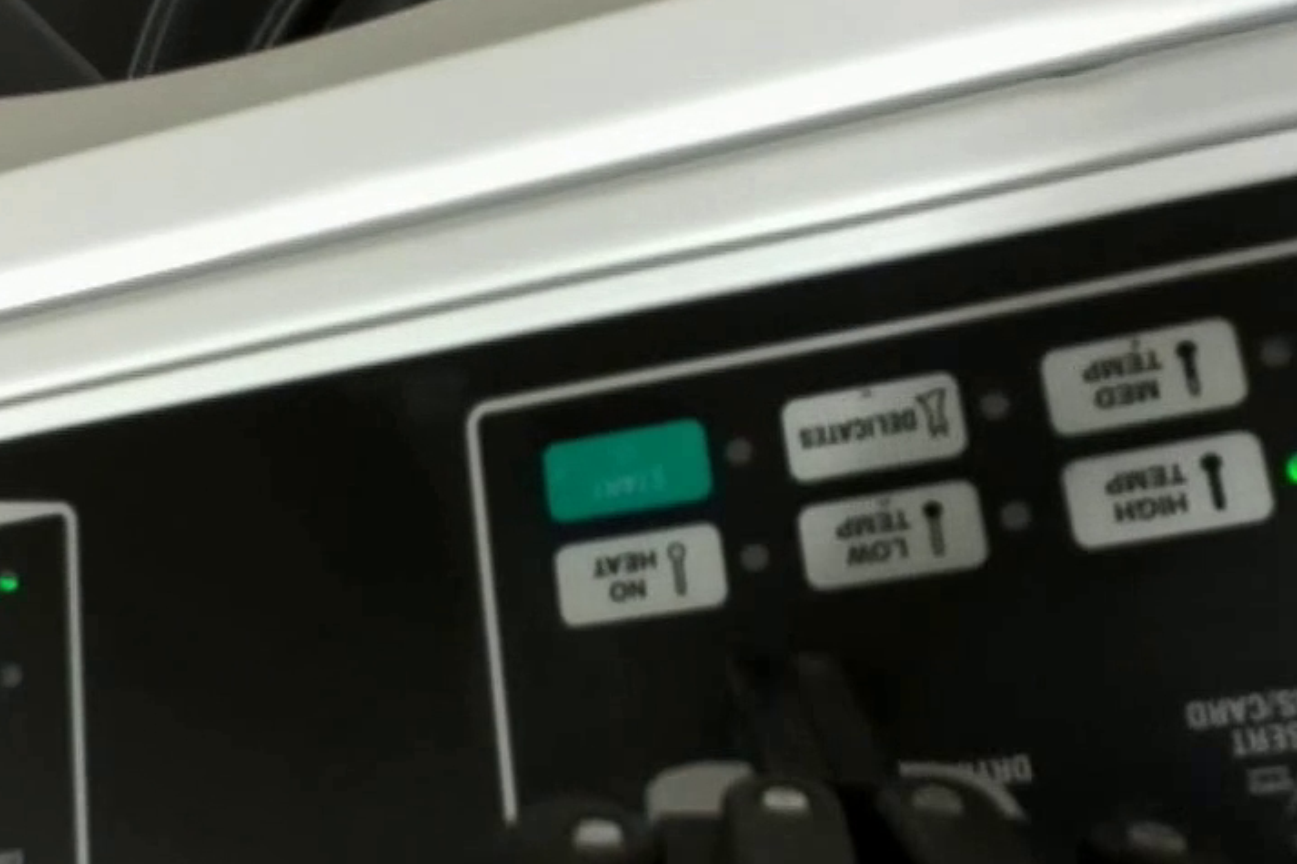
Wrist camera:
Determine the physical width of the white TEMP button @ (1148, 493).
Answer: 1.2 cm, roughly.
